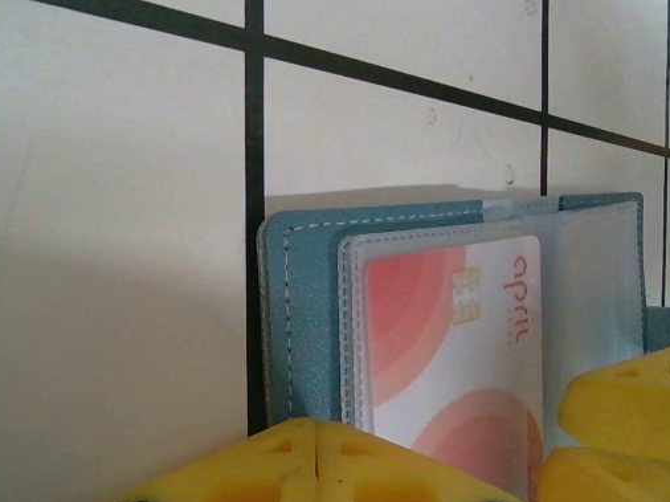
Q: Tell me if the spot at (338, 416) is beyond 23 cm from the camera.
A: No.
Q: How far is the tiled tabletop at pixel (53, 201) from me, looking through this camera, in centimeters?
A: 6.9 cm.
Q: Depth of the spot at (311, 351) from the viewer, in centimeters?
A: 9.2 cm.
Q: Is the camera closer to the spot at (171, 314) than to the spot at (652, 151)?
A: Yes.
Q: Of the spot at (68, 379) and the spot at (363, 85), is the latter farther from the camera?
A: Yes.
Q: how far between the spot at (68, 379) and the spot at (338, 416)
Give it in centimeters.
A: 4.7 cm.
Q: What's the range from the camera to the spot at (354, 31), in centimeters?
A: 10.5 cm.
